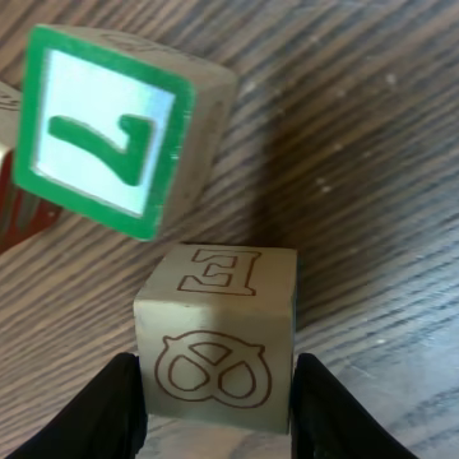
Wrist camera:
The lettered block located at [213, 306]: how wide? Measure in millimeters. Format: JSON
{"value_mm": 32}
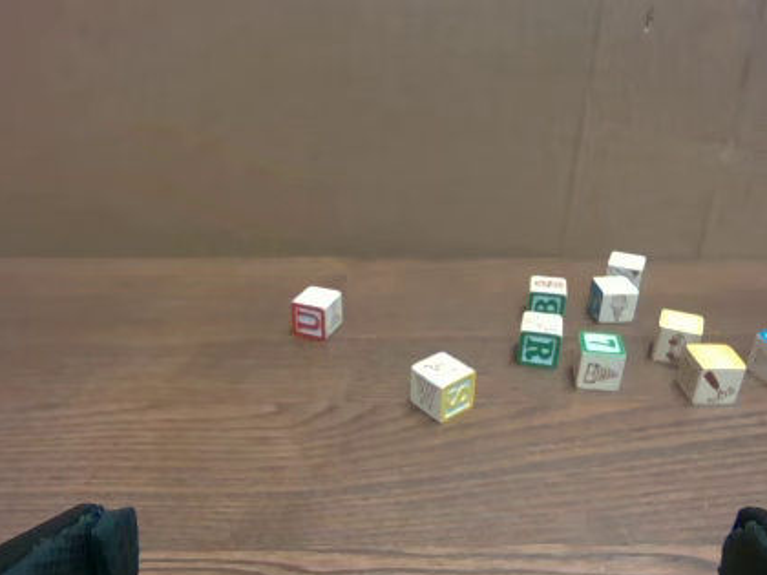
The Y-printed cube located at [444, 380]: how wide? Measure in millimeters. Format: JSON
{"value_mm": 42}
